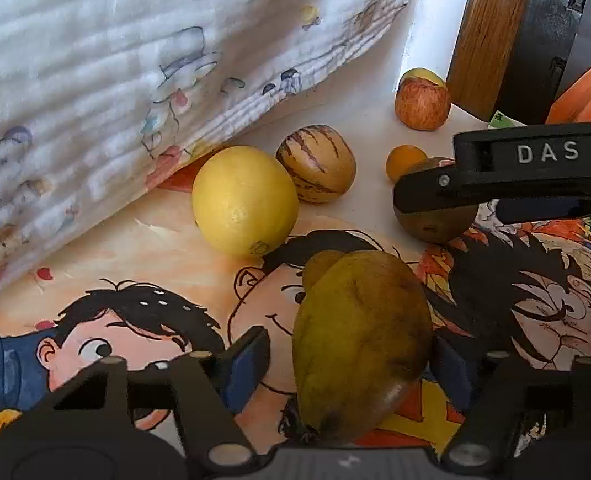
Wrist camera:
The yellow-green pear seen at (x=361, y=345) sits 11.7 centimeters from the camera.
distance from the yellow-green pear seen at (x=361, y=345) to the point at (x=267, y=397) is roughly 5.3 centimeters
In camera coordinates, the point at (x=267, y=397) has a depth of 15.0 centimeters.
